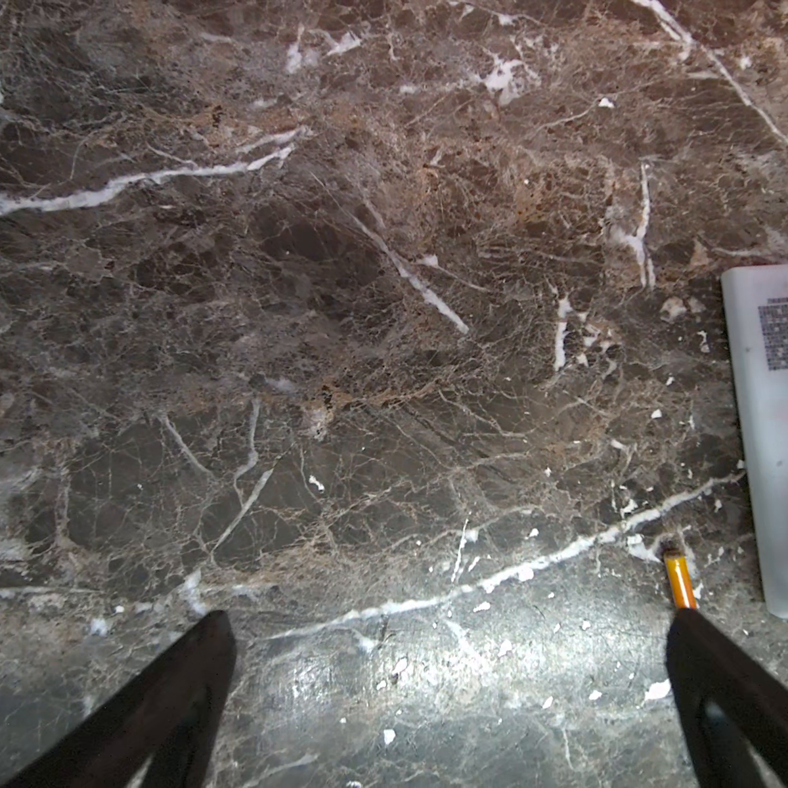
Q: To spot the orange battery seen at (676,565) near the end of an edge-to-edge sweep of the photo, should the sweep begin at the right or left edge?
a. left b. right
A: a.
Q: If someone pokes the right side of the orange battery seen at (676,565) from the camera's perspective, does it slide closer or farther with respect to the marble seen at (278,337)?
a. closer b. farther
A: a.
